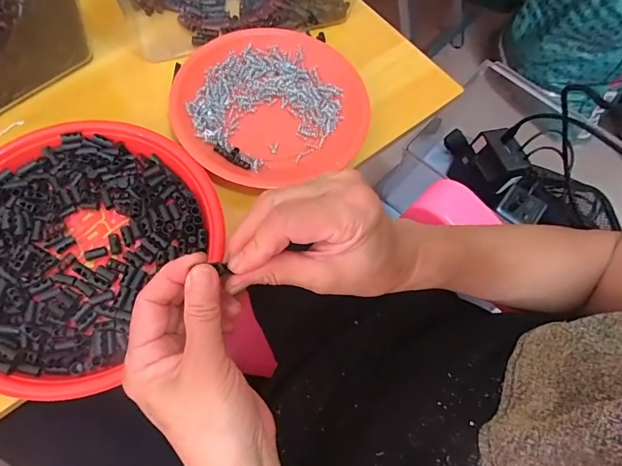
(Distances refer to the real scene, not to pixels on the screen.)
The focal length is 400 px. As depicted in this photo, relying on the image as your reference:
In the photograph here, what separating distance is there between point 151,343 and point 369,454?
0.519ft

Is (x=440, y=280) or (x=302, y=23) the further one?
(x=302, y=23)

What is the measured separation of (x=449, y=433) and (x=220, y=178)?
264 mm

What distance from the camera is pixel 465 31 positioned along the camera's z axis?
1.133 metres

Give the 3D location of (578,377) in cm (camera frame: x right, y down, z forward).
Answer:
(15.2, 8.3, 24.8)

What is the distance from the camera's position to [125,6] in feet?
1.438

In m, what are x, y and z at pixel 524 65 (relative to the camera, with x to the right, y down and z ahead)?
(0.486, -0.386, 0.987)

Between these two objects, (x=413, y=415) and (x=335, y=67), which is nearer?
(x=413, y=415)

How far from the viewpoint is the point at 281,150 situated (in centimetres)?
41.1

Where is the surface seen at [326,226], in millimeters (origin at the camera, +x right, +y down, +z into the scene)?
(8, -3, 219)

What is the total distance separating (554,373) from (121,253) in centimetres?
32.8

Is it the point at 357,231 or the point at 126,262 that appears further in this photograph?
the point at 126,262

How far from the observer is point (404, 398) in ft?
0.944

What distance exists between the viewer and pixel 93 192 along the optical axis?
354 millimetres

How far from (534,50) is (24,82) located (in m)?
0.999

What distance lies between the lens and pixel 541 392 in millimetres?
247

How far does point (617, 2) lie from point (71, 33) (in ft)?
3.045

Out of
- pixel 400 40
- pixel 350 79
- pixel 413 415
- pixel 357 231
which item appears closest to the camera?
pixel 357 231

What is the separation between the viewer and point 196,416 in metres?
0.203

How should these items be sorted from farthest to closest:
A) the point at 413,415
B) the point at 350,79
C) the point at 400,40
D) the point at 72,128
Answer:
the point at 400,40 > the point at 350,79 > the point at 72,128 > the point at 413,415

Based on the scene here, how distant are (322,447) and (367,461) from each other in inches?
1.50

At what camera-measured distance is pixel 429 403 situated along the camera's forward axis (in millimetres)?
278

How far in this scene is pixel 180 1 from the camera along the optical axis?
0.461 m
